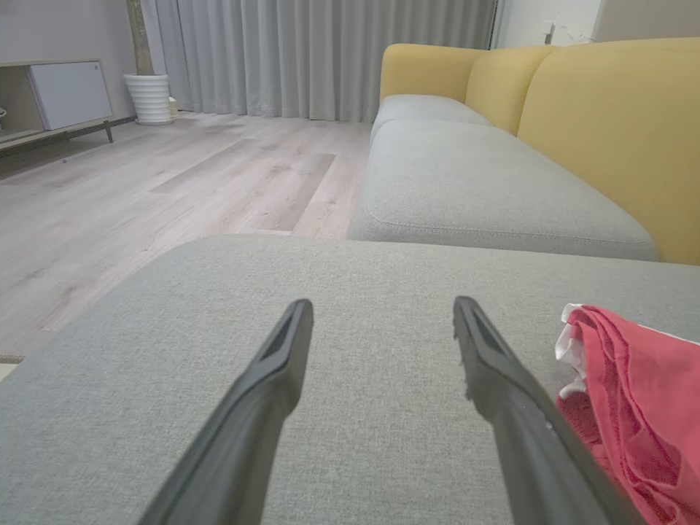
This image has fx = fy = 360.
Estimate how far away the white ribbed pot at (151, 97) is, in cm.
268.5
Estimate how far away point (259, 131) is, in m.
2.892
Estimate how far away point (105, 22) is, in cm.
245.2
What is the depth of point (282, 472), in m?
0.197
